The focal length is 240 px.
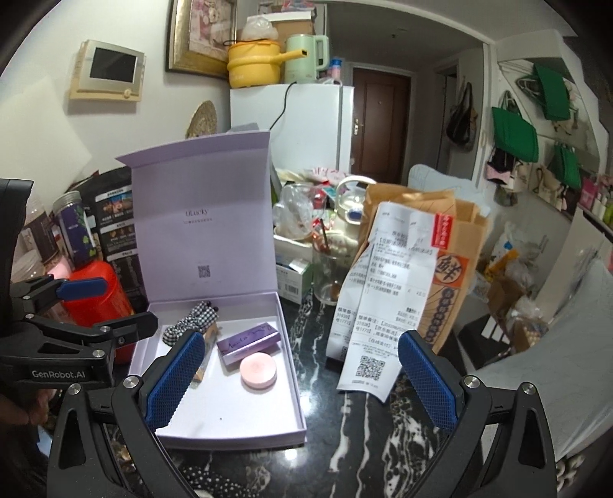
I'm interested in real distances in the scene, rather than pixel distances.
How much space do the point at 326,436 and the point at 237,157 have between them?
0.394 metres

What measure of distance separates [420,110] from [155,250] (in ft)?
11.895

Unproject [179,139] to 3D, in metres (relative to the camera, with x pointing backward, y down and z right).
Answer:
(-0.648, -0.417, -0.419)

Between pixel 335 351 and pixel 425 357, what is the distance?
23.7cm

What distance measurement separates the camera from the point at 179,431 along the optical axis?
214 mm

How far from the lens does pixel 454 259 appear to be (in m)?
0.217

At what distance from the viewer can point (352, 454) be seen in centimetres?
20.7

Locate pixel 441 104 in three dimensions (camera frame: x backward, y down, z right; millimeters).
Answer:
(-2032, -1930, 1716)

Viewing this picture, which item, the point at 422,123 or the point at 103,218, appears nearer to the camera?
the point at 103,218

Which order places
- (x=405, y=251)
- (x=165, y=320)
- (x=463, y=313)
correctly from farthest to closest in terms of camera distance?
(x=463, y=313) → (x=165, y=320) → (x=405, y=251)

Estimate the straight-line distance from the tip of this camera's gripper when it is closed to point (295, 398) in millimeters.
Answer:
173

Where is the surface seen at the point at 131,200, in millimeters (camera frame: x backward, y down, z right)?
(-291, -96, -268)

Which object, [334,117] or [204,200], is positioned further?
[334,117]

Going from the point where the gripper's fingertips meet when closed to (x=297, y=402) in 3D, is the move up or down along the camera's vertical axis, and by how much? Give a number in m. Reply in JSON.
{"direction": "down", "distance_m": 0.127}

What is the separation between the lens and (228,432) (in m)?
0.225

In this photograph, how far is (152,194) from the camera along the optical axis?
29.4 cm

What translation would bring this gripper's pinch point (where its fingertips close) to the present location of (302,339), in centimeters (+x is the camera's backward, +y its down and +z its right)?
(-23.1, 8.7, -0.1)

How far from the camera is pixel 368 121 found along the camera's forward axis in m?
3.048

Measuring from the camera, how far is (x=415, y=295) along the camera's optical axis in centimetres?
24.3

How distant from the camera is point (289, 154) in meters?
0.890

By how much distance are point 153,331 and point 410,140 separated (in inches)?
151.01

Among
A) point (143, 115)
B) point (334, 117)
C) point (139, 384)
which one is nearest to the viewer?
point (139, 384)

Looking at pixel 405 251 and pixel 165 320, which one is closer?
pixel 405 251

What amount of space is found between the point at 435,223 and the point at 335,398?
249 millimetres

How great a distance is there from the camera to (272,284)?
0.363 metres

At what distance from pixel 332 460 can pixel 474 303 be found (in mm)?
1634

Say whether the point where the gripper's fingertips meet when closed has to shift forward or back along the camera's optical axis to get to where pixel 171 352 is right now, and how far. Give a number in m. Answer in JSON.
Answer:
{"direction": "back", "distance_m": 0.046}
